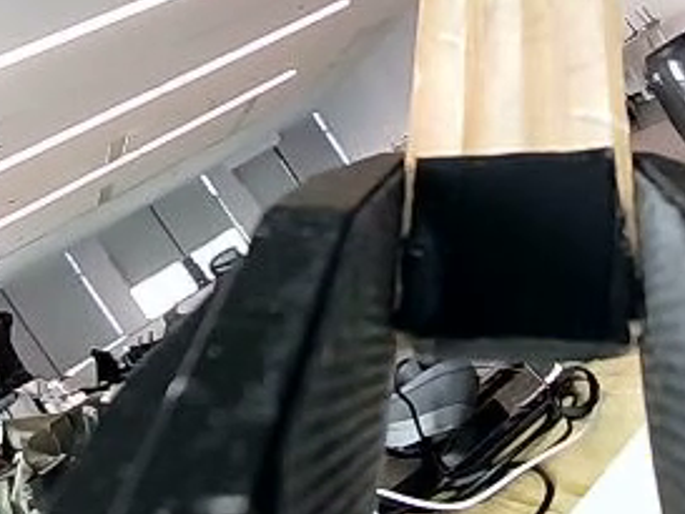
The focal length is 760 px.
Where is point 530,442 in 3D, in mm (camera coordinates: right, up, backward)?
(175, -174, -715)

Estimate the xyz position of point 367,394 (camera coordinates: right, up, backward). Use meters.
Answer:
(0.003, -0.014, -0.083)

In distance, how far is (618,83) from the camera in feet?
0.33

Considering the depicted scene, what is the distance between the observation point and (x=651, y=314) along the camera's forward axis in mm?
84

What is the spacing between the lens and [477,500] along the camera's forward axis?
27.16 inches

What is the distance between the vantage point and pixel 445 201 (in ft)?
0.33

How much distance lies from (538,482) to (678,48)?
1.507 feet

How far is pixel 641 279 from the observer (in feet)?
0.29

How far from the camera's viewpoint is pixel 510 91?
0.10m

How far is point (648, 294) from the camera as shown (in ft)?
0.28

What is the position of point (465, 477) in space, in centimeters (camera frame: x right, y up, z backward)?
(11.7, -20.7, -74.1)

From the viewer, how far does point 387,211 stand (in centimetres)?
9.1

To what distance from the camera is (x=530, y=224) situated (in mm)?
95
